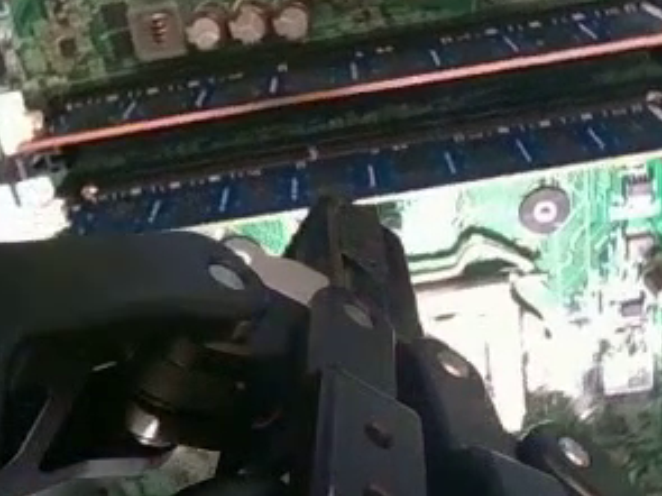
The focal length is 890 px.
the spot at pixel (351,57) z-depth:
7.2 inches.
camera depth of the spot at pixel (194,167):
7.8 inches.
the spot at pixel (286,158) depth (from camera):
7.7 inches.
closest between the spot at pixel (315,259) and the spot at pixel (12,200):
The spot at pixel (315,259).
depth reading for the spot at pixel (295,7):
7.1 inches.
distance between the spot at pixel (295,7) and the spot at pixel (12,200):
3.5 inches.
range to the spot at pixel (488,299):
8.7 inches.
